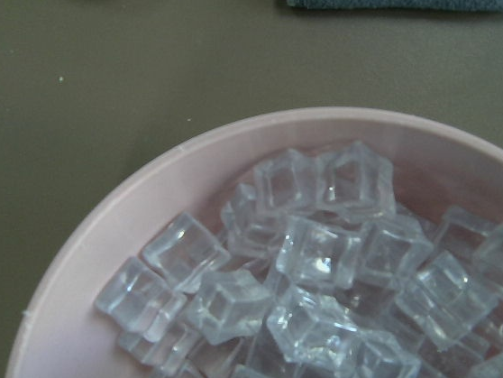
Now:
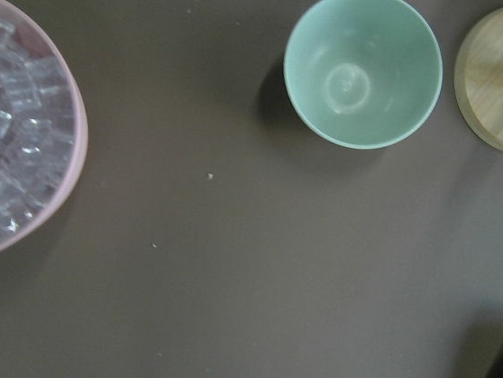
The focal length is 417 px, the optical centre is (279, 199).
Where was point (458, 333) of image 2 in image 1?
out of view
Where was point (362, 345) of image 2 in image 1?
out of view
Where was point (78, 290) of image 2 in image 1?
out of view
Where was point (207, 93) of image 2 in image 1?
out of view
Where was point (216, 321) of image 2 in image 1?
out of view
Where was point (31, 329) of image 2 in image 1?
out of view
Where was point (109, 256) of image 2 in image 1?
out of view
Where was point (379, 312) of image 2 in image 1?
out of view
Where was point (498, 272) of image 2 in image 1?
out of view
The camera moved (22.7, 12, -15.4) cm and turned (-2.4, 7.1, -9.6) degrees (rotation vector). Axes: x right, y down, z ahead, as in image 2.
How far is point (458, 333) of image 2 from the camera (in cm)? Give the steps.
Match in image 1: out of view, so can't triangulate
Depth by eye ≈ 41.0 cm
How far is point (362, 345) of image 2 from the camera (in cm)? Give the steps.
Match in image 1: out of view, so can't triangulate
Depth by eye ≈ 40.2 cm
